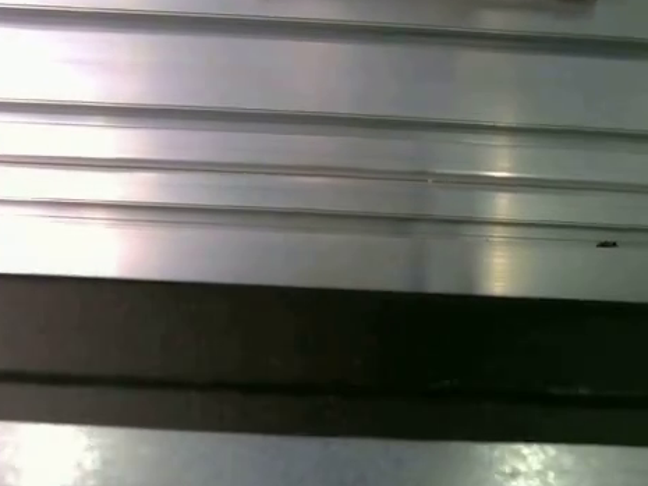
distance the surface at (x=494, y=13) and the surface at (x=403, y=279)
approx. 4.6 inches
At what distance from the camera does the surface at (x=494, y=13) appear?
approx. 9.2 inches
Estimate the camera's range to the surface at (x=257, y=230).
approx. 9.0 inches
